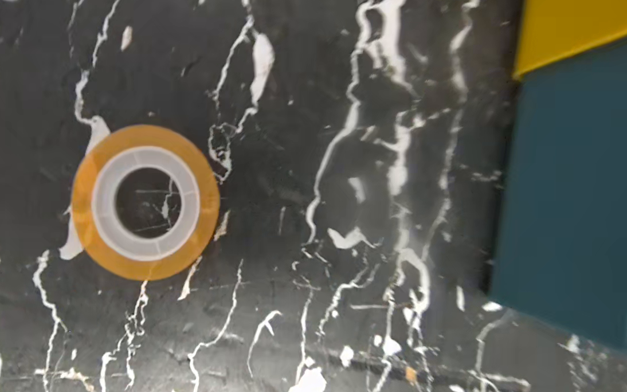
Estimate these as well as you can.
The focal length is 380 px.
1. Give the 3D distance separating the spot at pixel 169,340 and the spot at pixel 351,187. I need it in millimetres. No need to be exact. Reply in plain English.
Between the spot at pixel 169,340 and the spot at pixel 351,187, the distance is 96 millimetres.
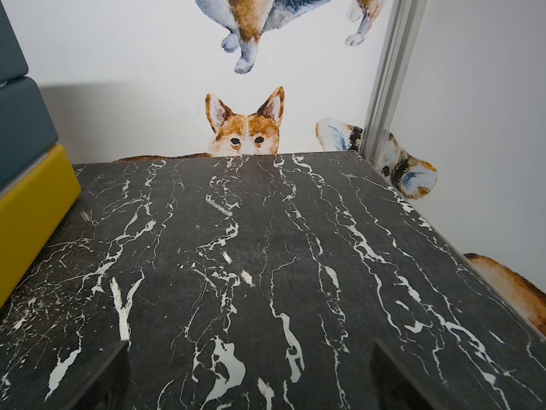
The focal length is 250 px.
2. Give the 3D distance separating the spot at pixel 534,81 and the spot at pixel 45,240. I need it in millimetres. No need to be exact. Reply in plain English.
Between the spot at pixel 534,81 and the spot at pixel 45,240, the distance is 549 millimetres.
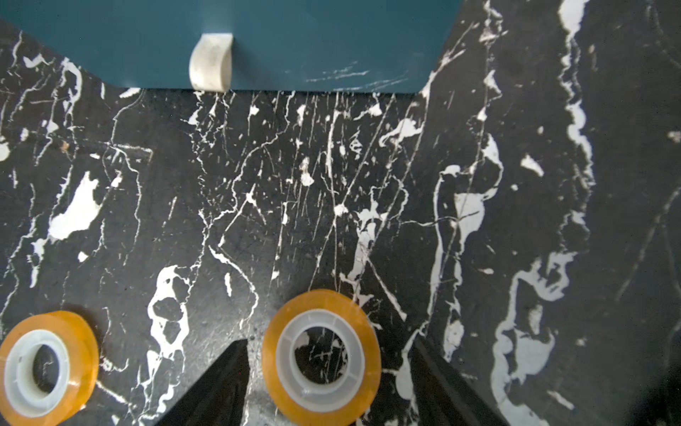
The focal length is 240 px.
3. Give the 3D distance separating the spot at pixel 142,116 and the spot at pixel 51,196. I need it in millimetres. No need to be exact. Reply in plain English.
Between the spot at pixel 142,116 and the spot at pixel 51,196, the distance is 72 millimetres.
